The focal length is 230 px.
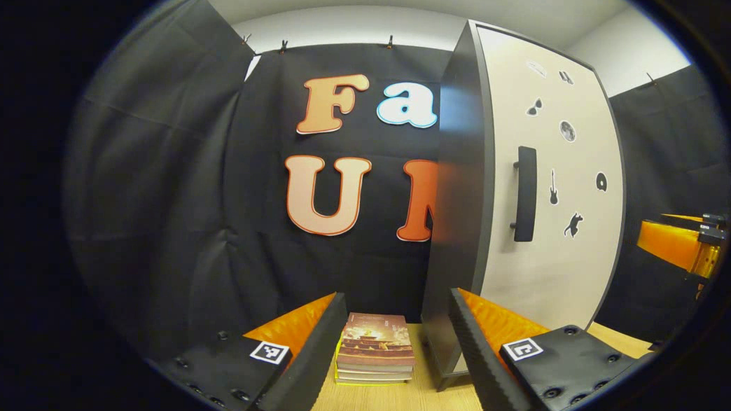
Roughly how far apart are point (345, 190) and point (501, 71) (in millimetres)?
614

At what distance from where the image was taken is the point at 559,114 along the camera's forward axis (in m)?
0.259

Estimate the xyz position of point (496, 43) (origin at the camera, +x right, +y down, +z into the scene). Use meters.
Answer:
(0.250, -0.369, 0.275)

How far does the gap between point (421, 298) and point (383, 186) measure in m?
0.475

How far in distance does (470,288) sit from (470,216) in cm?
13.2

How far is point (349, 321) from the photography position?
56.7cm

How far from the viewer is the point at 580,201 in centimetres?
25.7

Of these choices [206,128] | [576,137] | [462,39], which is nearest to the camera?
[576,137]

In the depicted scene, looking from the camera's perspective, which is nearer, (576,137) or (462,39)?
(576,137)

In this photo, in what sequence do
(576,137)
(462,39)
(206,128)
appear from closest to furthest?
(576,137) → (462,39) → (206,128)

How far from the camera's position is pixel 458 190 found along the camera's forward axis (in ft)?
1.371

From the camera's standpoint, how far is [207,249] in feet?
2.306

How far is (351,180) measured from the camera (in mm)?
762

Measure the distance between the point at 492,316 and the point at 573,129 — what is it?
41.5cm

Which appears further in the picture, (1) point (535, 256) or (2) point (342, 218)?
(2) point (342, 218)

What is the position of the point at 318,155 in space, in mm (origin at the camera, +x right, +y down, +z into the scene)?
(-176, -206, 788)

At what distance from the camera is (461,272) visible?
1.137ft

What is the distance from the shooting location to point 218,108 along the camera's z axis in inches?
28.92

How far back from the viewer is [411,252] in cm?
73.1

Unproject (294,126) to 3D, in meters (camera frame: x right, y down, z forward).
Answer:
(-0.289, -0.347, 0.806)

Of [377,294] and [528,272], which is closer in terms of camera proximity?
[528,272]

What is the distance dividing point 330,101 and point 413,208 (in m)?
0.568

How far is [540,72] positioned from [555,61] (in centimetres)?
10.2
